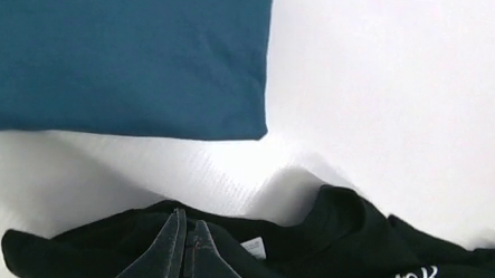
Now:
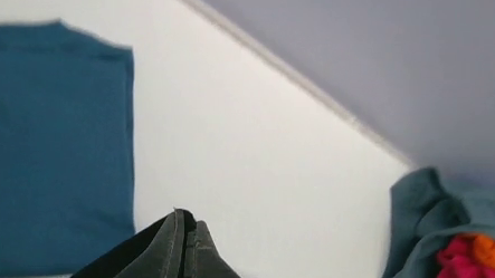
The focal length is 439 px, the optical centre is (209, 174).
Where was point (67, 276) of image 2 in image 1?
[155, 138]
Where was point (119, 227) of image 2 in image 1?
[242, 72]
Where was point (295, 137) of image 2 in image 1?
out of view
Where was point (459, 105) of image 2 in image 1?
out of view
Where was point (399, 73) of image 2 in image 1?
out of view
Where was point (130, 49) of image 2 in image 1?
out of view
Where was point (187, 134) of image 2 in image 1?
out of view
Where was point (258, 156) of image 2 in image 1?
out of view
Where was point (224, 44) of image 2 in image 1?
out of view
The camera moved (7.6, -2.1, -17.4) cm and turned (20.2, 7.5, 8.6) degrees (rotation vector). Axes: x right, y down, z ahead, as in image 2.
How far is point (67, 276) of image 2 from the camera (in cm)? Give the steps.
Match in image 1: (155, 138)
Lens distortion: small
Corrected for the turn = (155, 138) rotated by (-20.2, -7.5, -8.6) degrees = (99, 310)
Shift in y = 310 - 276 = 34 px
Pixels from centre = 310 - 174 = 136 px
Depth = (focal length · move down - pixels from centre · move ahead) / shift = (439 · (-2.1) - 136 · (-17.4)) / 34 = (-921.9 - (-2366.4)) / 34 = 1444.5 / 34 = 42.5 cm
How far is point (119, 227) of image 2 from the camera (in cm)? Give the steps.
Match in image 1: (242, 72)
Lens distortion: small
Corrected for the turn = (242, 72) rotated by (-20.2, -7.5, -8.6) degrees = (180, 229)
Shift in x = 180 - 119 = 61 px
Pixels from centre = 180 - 209 = -29 px
Depth = (focal length · move right - pixels from centre · move ahead) / shift = (439 · 7.6 - (-29) · (-17.4)) / 61 = (3336.4 - 504.6) / 61 = 2831.8 / 61 = 46.4 cm
